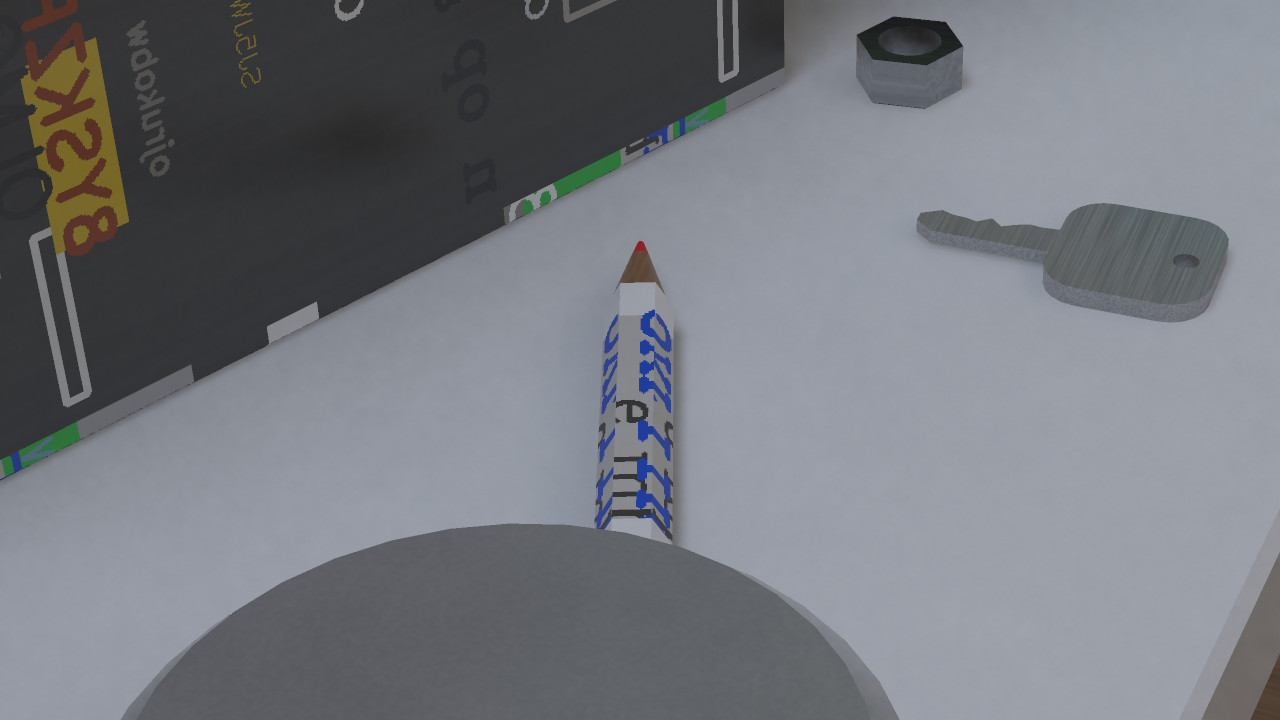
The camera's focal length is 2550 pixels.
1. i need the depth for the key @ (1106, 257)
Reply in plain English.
Depth: 386 millimeters.
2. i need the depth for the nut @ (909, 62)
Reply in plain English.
Depth: 427 millimeters.
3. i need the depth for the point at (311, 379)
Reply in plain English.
Depth: 373 millimeters.
